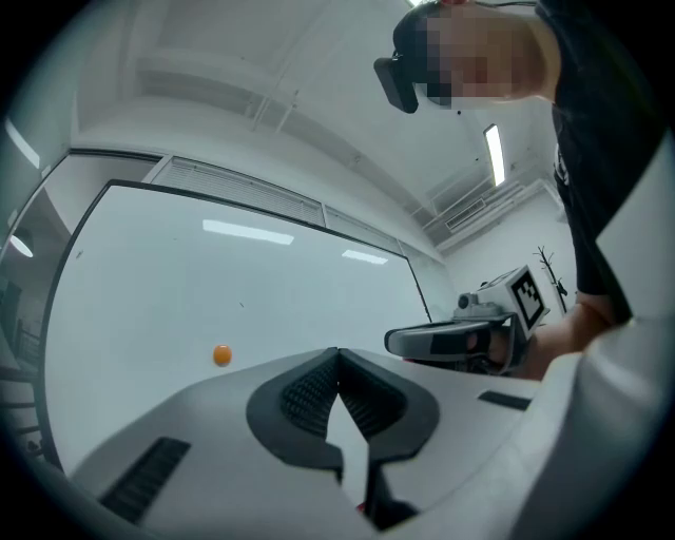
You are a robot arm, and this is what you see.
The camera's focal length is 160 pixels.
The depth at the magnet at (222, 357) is 21.6 centimeters.
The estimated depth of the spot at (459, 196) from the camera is 273.5 centimeters.
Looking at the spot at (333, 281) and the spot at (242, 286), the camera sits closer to the spot at (242, 286).
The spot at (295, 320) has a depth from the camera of 33.0 centimeters.
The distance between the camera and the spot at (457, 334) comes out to 12.1 centimeters.
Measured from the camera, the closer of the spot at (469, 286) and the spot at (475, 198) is the spot at (475, 198).
